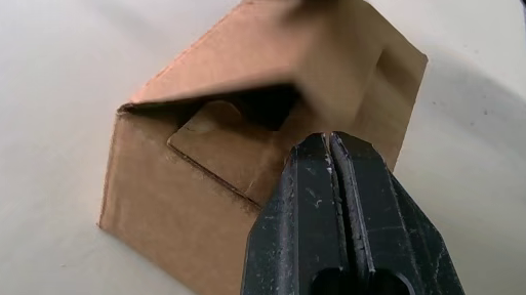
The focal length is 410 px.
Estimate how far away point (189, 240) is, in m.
0.111
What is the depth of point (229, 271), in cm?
11.1
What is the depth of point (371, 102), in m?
0.135
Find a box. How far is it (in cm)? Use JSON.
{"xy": [290, 68], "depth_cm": 10.6}
